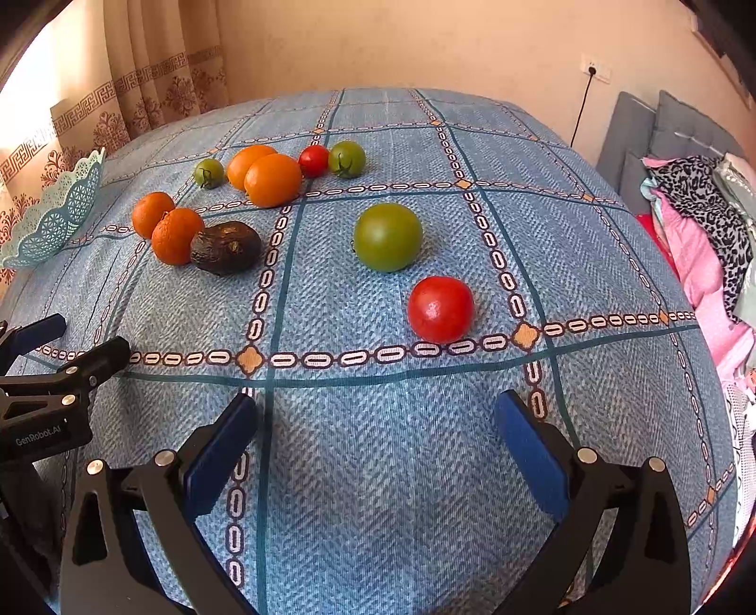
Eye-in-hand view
What width must the gripper clear to close on the green tomato at (387,231) (cm)? Round it. Return JSON. -> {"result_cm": 3}
Looking at this photo, is the green tomato at (387,231) or the blue patterned bedspread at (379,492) farther from where the picture was taken? Return JSON. -> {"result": "green tomato"}
Determine the physical width of the red tomato at (442,306). Report lengths in cm. Round it. Return JSON. -> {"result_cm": 3}
